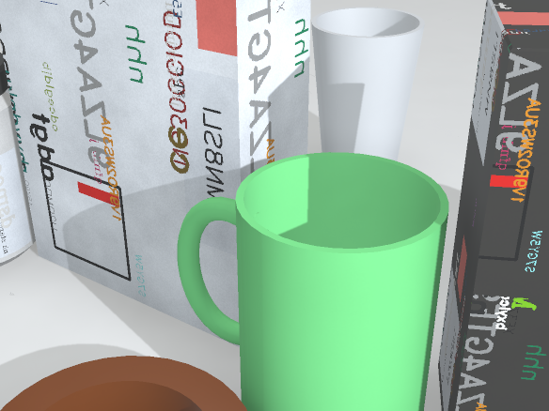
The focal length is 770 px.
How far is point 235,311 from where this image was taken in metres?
0.369

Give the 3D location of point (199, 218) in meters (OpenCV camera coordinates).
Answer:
(-0.031, 0.005, 0.323)

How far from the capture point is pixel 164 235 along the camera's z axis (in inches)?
14.80

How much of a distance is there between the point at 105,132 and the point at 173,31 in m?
0.075

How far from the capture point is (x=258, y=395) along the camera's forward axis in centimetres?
30.8

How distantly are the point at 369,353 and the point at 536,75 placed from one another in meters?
0.112

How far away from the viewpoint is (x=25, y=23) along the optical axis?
1.215 feet

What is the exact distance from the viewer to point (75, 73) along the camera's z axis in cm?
36.5

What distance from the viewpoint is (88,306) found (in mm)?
409

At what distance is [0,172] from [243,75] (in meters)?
0.175

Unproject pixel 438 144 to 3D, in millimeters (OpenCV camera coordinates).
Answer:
(124, -46, 589)

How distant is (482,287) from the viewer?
26.9cm

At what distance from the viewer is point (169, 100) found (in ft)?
1.103
